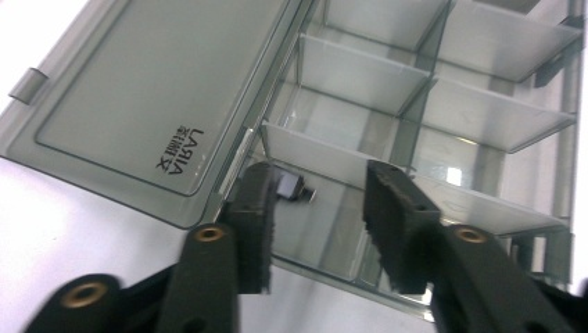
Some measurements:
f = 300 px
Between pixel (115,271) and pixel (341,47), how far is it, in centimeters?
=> 15.4 centimeters
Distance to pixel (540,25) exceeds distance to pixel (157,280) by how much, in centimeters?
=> 8.1 centimeters
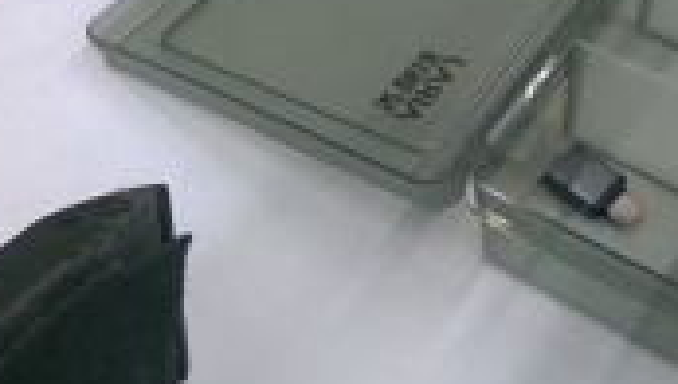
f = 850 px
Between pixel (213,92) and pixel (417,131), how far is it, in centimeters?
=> 6.6 centimeters
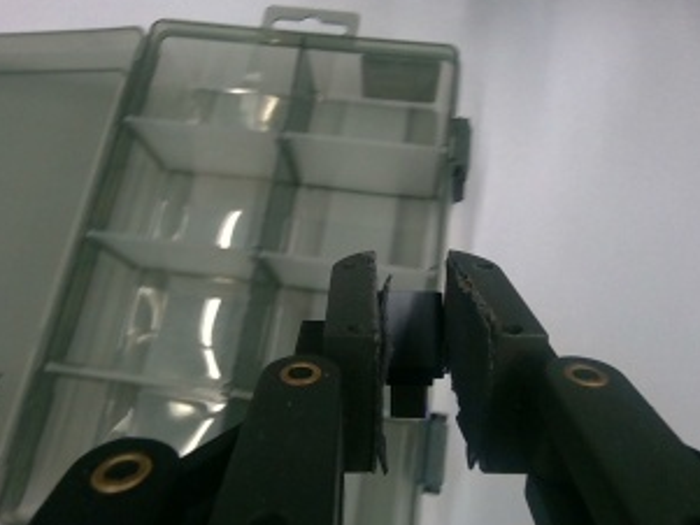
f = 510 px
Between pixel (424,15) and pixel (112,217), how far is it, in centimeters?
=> 18.3 centimeters
